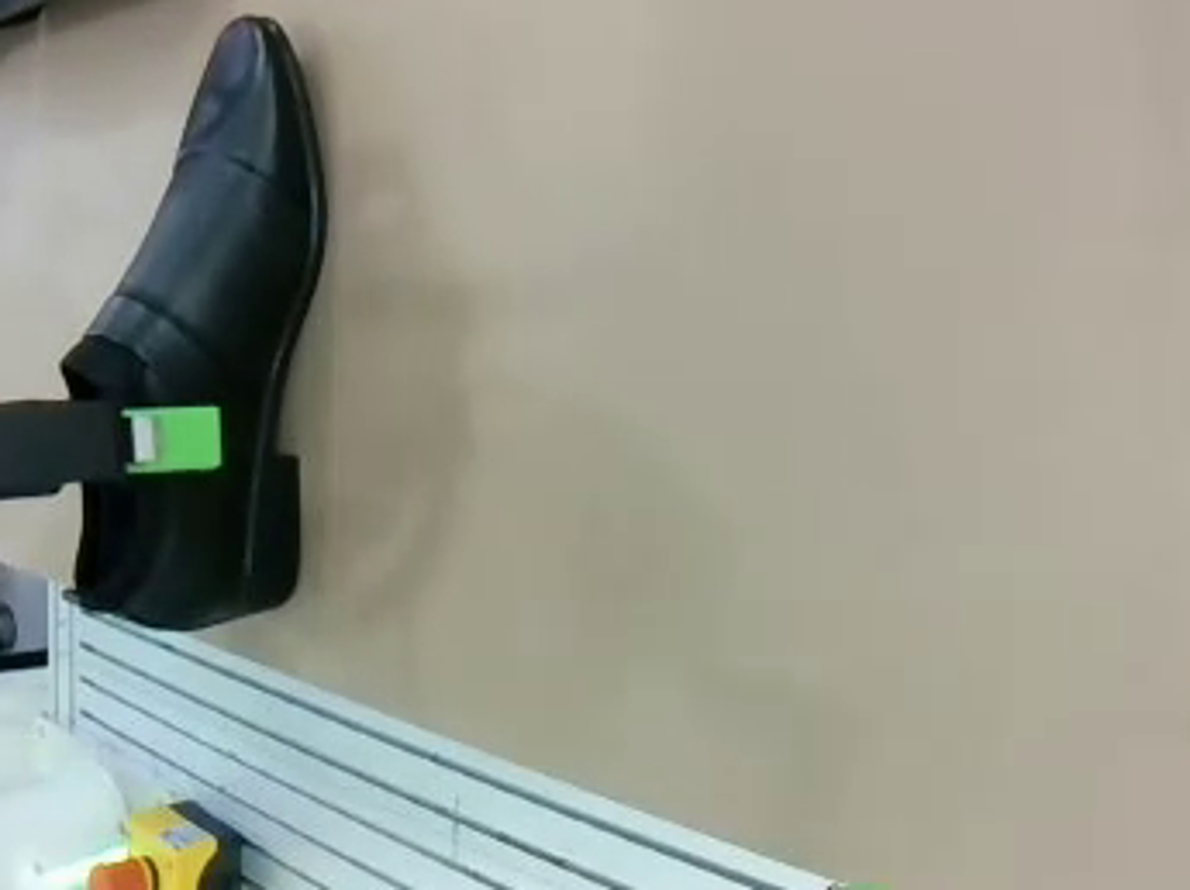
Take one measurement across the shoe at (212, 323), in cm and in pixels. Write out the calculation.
True size ≈ 8.7 cm
Edge pixels: (98, 315), (298, 330)
Apparent size = sqrt((298 - 98)^2 + (330 - 315)^2) = 201 px
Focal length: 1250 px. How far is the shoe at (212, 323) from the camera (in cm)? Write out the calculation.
Distance from the camera = focal length * true size / apparent size = 1250 * 8.7 / 201 = 54.1 cm
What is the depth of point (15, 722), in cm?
124.9
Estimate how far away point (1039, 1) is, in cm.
30.4
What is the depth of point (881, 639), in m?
0.367
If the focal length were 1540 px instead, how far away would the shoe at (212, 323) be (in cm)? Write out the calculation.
Distance from the camera = focal length * true size / apparent size = 1540 * 8.7 / 201 = 66.7 cm
